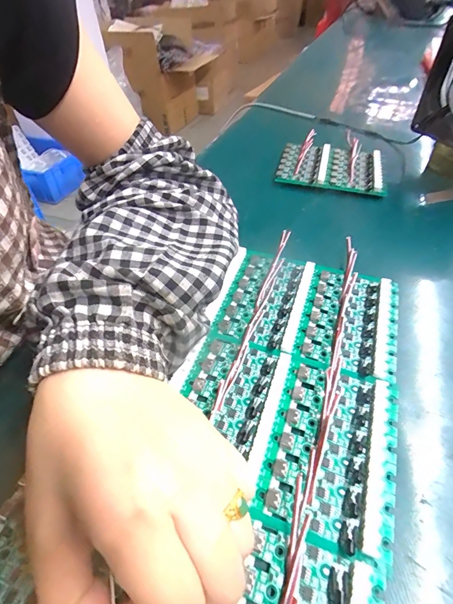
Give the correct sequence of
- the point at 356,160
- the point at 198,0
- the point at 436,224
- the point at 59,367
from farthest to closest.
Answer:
the point at 198,0
the point at 356,160
the point at 436,224
the point at 59,367

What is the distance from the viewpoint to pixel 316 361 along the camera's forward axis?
0.24 meters

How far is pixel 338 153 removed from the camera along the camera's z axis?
17.61 inches

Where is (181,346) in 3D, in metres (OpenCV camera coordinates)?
(-0.028, 0.027, 0.216)

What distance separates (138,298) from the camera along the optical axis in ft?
0.62

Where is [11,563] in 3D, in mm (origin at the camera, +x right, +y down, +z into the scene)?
(-105, 127, 173)

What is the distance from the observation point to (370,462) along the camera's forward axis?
19.6 centimetres

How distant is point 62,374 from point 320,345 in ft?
0.56

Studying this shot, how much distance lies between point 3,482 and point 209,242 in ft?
0.62

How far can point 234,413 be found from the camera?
0.22m

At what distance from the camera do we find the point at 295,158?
0.44 metres

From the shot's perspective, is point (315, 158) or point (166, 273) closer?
point (166, 273)

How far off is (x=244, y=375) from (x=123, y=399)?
0.10 m

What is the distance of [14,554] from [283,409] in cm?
15.9

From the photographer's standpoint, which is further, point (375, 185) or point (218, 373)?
point (375, 185)

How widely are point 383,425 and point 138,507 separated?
0.15m

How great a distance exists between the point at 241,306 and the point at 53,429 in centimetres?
16.7

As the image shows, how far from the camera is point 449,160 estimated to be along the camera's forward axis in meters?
0.41

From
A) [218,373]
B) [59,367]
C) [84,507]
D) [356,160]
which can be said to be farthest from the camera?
[356,160]

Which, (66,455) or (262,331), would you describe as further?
(262,331)

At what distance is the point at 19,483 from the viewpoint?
19.4 cm

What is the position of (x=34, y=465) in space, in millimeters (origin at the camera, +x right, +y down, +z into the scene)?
(-80, 68, 147)

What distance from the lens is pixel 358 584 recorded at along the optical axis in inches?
6.37
